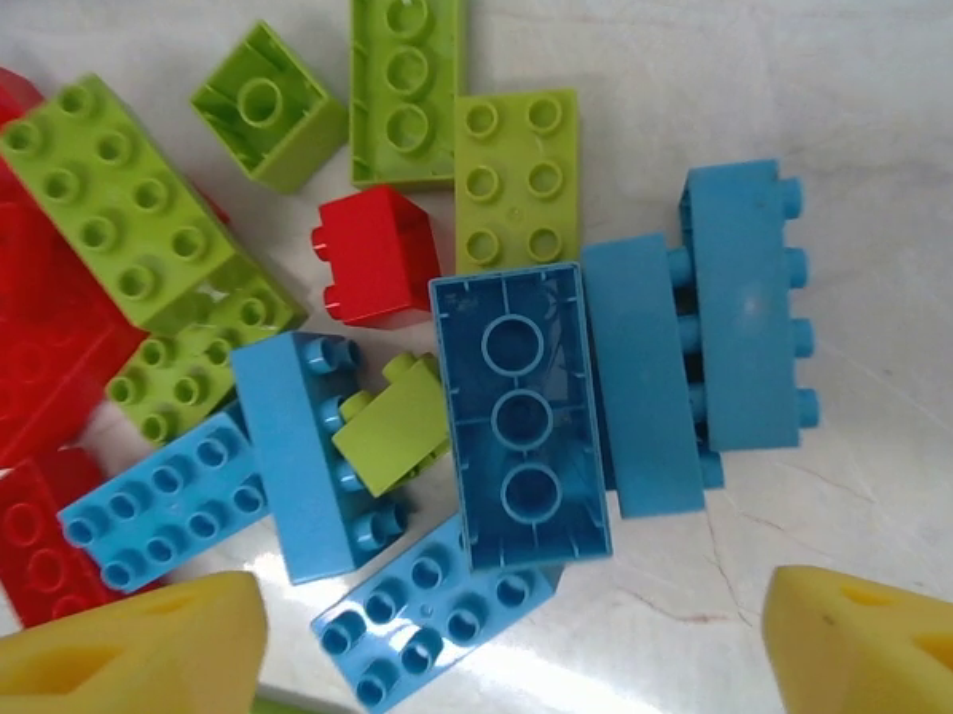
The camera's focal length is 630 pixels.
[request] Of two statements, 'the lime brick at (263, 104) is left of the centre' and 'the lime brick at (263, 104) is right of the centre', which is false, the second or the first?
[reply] the second
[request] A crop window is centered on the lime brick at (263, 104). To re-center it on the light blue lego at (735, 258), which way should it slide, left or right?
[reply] right
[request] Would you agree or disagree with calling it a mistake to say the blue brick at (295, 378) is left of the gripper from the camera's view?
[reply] disagree
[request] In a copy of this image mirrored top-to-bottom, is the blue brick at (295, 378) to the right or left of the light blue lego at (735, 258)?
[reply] left
